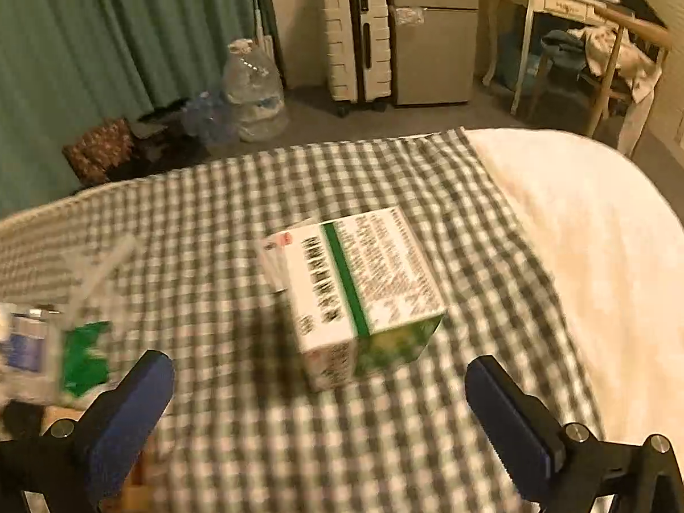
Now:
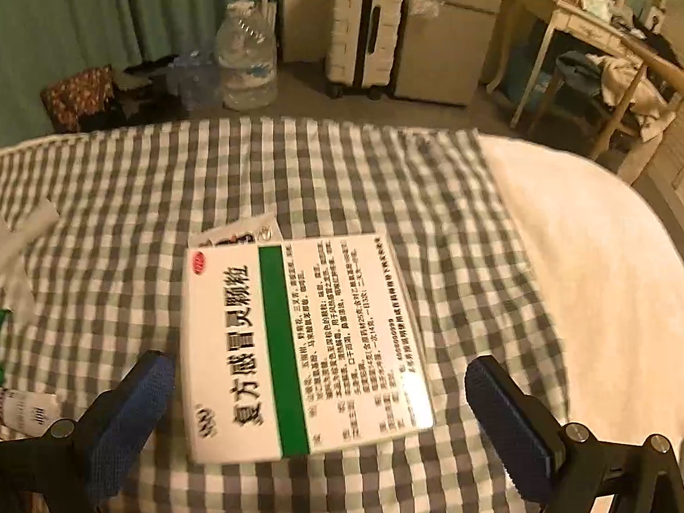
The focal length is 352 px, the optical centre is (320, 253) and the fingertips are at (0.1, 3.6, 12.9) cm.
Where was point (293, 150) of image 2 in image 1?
[323, 167]
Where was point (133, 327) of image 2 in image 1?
[223, 314]
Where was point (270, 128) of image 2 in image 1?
[301, 153]
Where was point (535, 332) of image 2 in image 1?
[532, 278]
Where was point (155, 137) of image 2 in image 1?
[209, 173]
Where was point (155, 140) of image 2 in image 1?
[210, 175]
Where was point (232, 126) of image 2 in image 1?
[271, 156]
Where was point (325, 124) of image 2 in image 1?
[343, 144]
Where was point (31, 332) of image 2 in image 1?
[132, 335]
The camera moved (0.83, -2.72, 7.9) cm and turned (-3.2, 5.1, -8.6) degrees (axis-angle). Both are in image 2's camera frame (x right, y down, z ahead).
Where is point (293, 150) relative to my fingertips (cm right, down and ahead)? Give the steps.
In image 1: (323, 167)
Lens distortion: too large to triangulate
Estimated depth ≈ 28.3 cm
Right of the camera ≈ -2.3 cm
Down from the camera ≈ -8.6 cm
From the fingertips = (right, down, depth) - fingertips = (-2.3, -8.6, 28.3) - (0.1, 3.6, 12.9) = (-2.4, -12.2, 15.4) cm
Between the fingers? no
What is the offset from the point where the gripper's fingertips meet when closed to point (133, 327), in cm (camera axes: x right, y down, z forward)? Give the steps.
In image 1: (223, 314)
Lens distortion: too large to triangulate
Estimated depth ≈ 19.8 cm
Right of the camera ≈ -11.9 cm
Down from the camera ≈ 4.7 cm
From the fingertips = (right, down, depth) - fingertips = (-11.9, 4.7, 19.8) - (0.1, 3.6, 12.9) = (-12.0, 1.1, 6.9) cm
Between the fingers? no
